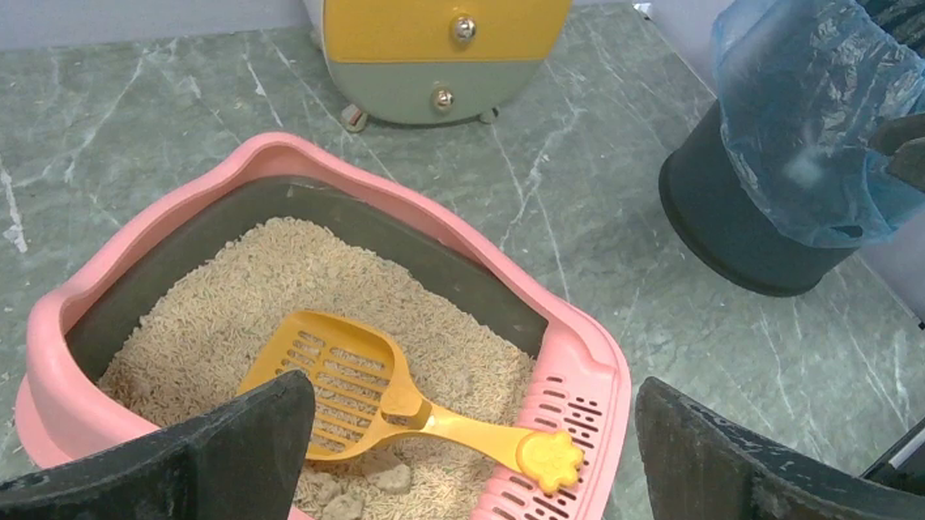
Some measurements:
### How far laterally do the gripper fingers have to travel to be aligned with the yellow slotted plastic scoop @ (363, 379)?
left by 9.4 cm

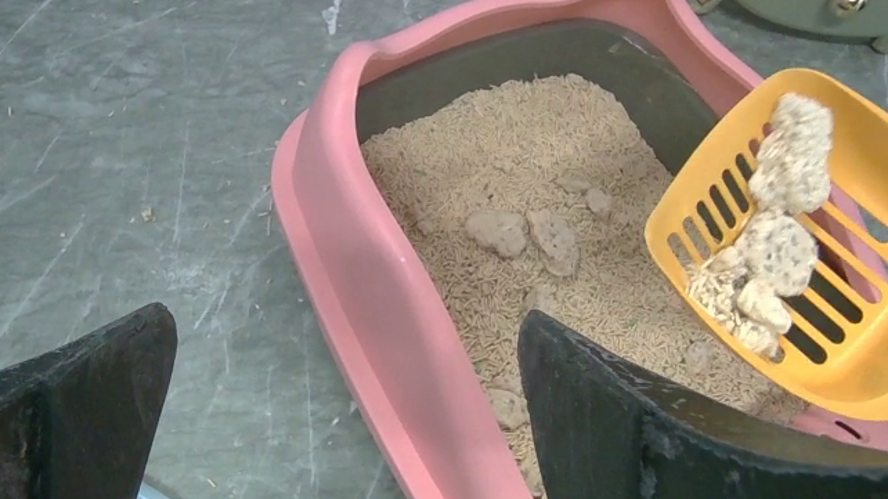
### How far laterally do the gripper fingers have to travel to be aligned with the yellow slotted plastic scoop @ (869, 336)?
right by 19.4 cm

